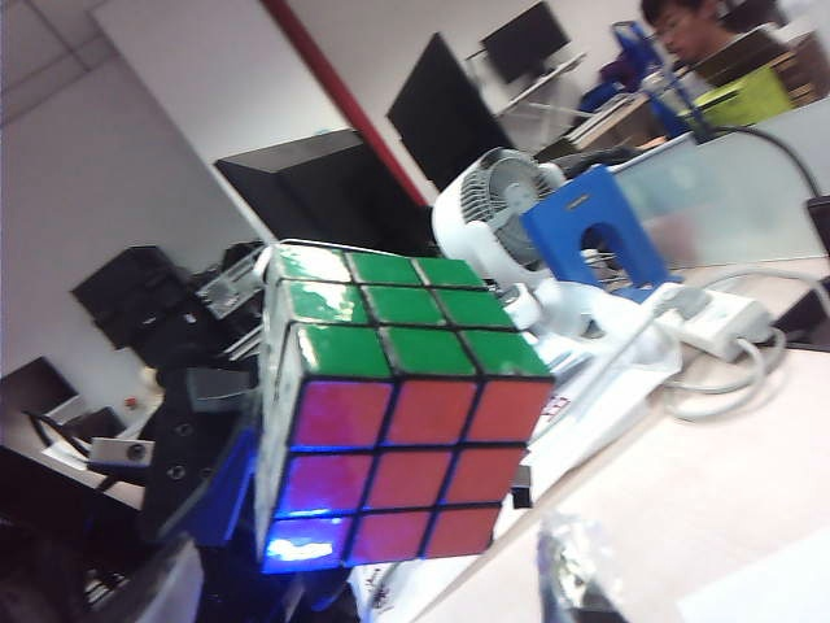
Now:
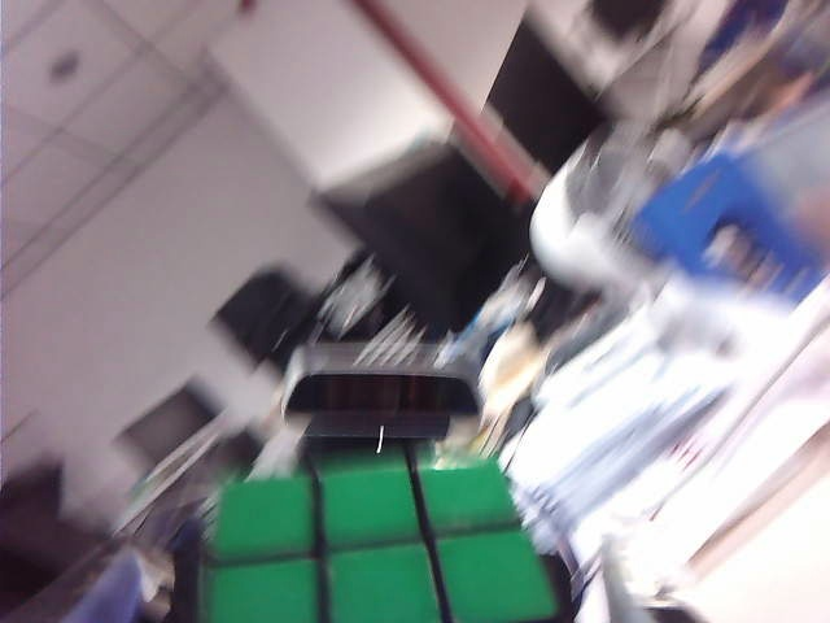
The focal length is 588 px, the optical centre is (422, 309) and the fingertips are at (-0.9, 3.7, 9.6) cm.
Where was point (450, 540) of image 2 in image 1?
[442, 290]
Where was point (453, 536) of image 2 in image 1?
[444, 289]
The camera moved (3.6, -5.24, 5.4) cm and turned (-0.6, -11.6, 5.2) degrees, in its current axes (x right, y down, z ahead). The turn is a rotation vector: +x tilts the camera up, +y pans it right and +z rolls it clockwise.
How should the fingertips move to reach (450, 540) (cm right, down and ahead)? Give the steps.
Same point in image 1: (442, 290)
Lens distortion: small
Without the rotation = (442, 290) rotated by (0.6, 11.6, -5.2) degrees = (561, 276)
Parallax in y = 276 - 540 = -264 px
Pixels from centre = 276 - 309 = -33 px
Depth = (focal length · move down - pixels from centre · move ahead) / parallax = (588 · (-5.24) - (-33) · 5.4) / (-264) = (-3081.12 - (-178.2)) / (-264) = -2902.92 / (-264) = 11.0 cm
Right of the camera = (x - centre x) · depth / focal length = (450 - 422) · 11.0 / 588 = 0.5 cm
Down from the camera = (y - centre y) · depth / focal length = (540 - 309) · 11.0 / 588 = 4.3 cm
From the fingertips = (right, down, depth) - fingertips = (0.5, 4.3, 11.0) - (-0.9, 3.7, 9.6) = (1.4, 0.6, 1.4) cm
Would the fingertips close on that exact spot? maybe
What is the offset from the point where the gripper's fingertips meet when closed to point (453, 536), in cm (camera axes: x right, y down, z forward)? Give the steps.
Same point in image 1: (444, 289)
Lens distortion: small
Without the rotation = (444, 289) rotated by (0.6, 11.6, -5.2) degrees = (563, 275)
Parallax in y = 275 - 536 = -261 px
Pixels from centre = 275 - 309 = -34 px
Depth = (focal length · move down - pixels from centre · move ahead) / parallax = (588 · (-5.24) - (-34) · 5.4) / (-261) = (-3081.12 - (-183.6)) / (-261) = -2897.52 / (-261) = 11.1 cm
Right of the camera = (x - centre x) · depth / focal length = (453 - 422) · 11.1 / 588 = 0.6 cm
Down from the camera = (y - centre y) · depth / focal length = (536 - 309) · 11.1 / 588 = 4.3 cm
From the fingertips = (right, down, depth) - fingertips = (0.6, 4.3, 11.1) - (-0.9, 3.7, 9.6) = (1.5, 0.6, 1.5) cm
Would the fingertips close on that exact spot? maybe
